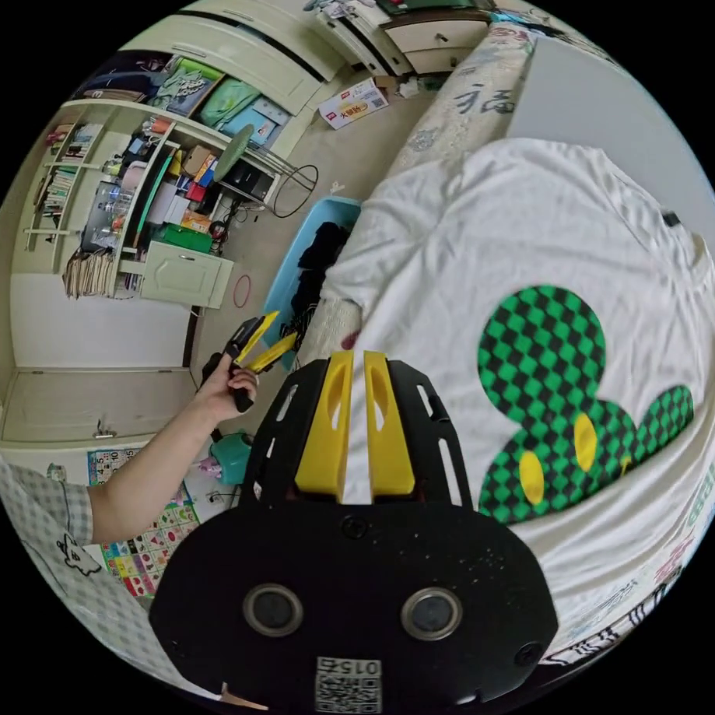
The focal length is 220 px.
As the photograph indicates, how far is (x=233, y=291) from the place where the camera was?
4.939 feet

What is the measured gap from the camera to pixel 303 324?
0.78 m

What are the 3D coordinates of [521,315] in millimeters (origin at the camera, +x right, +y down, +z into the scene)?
(184, -48, 204)

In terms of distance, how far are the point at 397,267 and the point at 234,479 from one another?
4.842 feet

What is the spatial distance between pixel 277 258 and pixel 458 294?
127.3cm

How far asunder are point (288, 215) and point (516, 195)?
137.0 centimetres

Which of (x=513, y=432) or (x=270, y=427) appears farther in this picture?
(x=513, y=432)

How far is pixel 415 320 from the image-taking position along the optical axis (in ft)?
0.83

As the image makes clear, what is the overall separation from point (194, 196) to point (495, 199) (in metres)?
2.01

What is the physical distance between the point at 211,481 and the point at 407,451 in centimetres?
169.2

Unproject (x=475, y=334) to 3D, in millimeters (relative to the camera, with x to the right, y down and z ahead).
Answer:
(134, -26, 228)

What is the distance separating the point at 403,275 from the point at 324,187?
1183 mm

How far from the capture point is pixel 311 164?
1111 millimetres

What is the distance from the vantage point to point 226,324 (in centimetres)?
156.0

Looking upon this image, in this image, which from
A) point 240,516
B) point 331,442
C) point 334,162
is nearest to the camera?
point 240,516

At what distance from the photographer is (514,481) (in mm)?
191

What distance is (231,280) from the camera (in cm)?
152.9

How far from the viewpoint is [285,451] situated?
0.07 metres

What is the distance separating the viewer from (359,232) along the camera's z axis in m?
0.34

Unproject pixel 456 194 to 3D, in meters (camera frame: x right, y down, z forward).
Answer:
(0.137, -0.230, 0.242)

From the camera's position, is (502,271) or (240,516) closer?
(240,516)

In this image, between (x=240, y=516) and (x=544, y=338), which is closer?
(x=240, y=516)

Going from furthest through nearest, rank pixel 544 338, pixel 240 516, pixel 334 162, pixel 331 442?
pixel 334 162 > pixel 544 338 > pixel 331 442 > pixel 240 516
